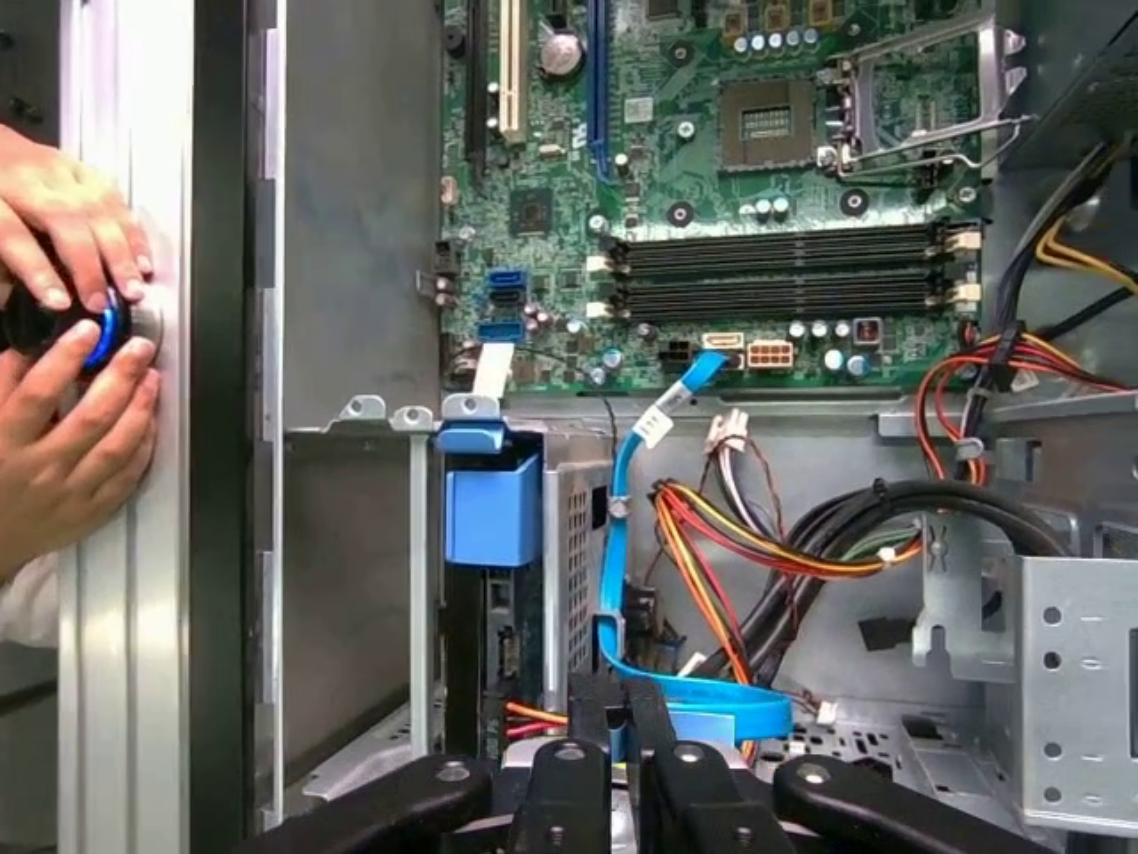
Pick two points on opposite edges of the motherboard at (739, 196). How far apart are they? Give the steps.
True size ≈ 24.5 cm
Endpoints: (440, 196), (980, 196)
Size in the image = 980 − 440 = 540 px
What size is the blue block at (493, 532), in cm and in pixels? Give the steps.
True size ≈ 2.6 cm
Endpoints: (493, 472), (493, 566)
Size in the image = 566 − 472 = 94 px
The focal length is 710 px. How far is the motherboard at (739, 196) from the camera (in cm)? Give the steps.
Depth = focal length × true size / size in the image = 710 × 24.5 / 540 = 32.2 cm
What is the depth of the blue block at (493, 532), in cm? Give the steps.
Depth = focal length × true size / size in the image = 710 × 2.6 / 94 = 19.6 cm
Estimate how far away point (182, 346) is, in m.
0.421
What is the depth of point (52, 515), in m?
0.405
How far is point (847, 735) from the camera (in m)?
0.305
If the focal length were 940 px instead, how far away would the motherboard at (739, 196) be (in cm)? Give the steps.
Depth = focal length × true size / size in the image = 940 × 24.5 / 540 = 42.6 cm
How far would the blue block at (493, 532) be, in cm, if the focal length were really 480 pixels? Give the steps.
Depth = focal length × true size / size in the image = 480 × 2.6 / 94 = 13.3 cm
